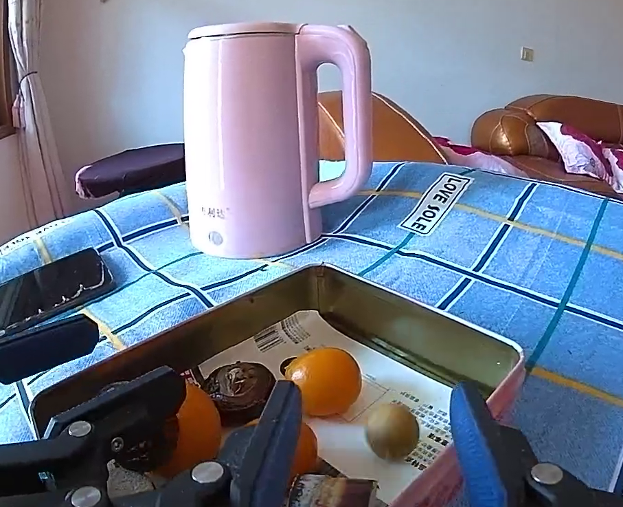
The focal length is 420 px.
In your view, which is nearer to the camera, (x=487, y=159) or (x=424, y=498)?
(x=424, y=498)

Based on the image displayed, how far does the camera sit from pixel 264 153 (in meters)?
0.365

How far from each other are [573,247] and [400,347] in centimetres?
19.1

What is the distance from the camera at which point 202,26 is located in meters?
1.949

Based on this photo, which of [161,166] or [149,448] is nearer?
[149,448]

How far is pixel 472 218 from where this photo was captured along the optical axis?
14.77 inches

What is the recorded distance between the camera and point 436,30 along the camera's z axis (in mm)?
2142

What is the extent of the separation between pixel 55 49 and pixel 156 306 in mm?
2284

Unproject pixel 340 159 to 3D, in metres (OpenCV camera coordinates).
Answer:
(0.076, -0.260, 1.147)

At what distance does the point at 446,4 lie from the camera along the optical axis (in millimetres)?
2079

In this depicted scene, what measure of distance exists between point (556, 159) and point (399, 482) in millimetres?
2311

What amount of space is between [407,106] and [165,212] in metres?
2.130

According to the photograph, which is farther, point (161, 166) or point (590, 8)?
point (590, 8)

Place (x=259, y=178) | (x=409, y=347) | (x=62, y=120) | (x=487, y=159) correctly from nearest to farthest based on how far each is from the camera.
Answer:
(x=409, y=347) → (x=259, y=178) → (x=487, y=159) → (x=62, y=120)

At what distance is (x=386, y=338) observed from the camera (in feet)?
0.852

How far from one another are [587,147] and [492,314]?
2118 mm

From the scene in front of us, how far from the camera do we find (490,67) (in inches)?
89.27

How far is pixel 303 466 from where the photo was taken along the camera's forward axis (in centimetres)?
15.8

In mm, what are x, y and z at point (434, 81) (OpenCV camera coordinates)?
(693, -1026, 2270)

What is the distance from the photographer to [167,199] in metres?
0.480

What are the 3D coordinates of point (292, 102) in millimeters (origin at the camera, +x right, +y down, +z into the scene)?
(-20, -133, 356)

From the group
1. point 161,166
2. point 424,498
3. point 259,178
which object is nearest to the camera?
point 424,498

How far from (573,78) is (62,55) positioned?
3204mm
